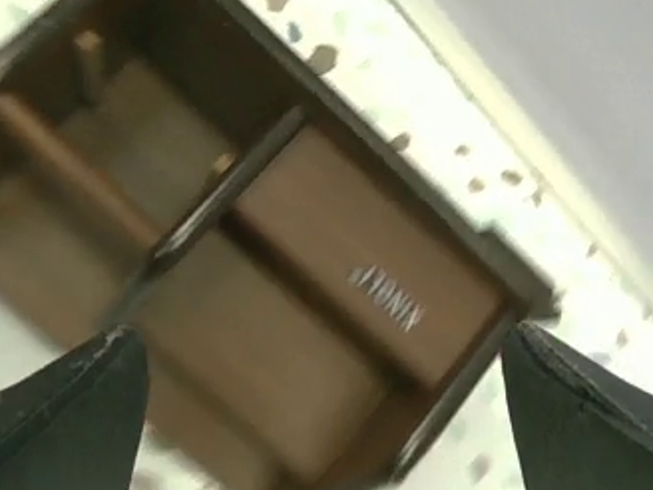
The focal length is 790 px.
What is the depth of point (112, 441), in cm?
12.7
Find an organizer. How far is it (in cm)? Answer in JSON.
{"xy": [152, 168], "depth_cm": 33.6}
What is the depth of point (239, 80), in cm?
28.7
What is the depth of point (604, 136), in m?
0.441
